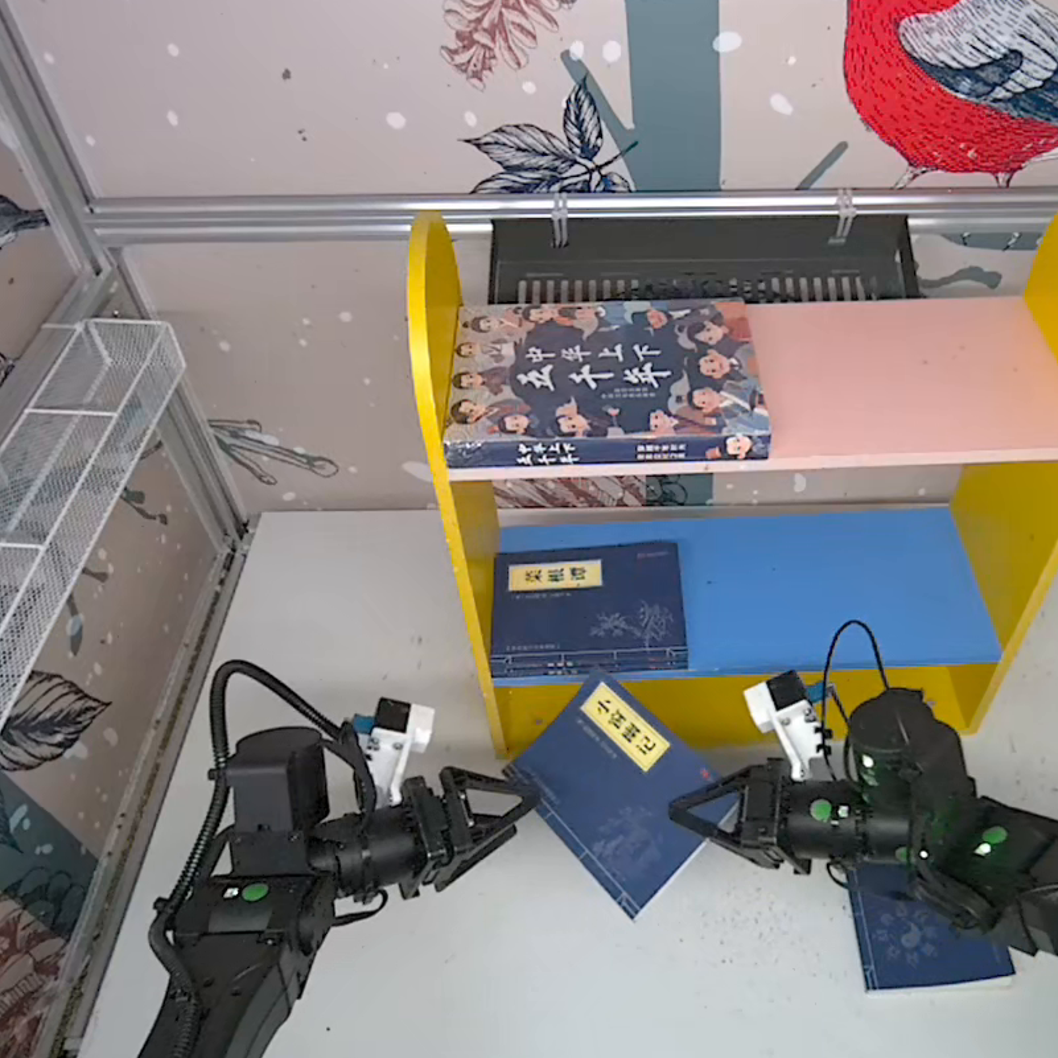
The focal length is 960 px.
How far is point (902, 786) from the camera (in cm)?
62.6
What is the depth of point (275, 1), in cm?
81.8
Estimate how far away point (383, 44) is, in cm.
85.6
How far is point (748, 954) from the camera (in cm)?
87.8
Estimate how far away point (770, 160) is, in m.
0.940
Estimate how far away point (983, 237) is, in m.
0.996
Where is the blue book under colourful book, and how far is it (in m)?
(573, 610), 0.928 m
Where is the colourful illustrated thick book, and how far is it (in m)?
(538, 382), 0.723 m
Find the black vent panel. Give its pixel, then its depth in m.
(599, 260), 0.955 m
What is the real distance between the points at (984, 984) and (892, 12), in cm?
85.7
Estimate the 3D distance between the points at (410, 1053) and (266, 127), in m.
0.854
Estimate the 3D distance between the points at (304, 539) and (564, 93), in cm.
63.7
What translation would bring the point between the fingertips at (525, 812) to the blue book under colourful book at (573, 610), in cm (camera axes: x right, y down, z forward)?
2.9, -16.1, 15.6
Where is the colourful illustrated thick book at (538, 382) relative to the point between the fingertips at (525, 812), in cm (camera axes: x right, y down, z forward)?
1.6, -33.5, -5.0
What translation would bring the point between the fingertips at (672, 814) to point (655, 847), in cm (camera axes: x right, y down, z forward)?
-1.4, 2.4, -0.8
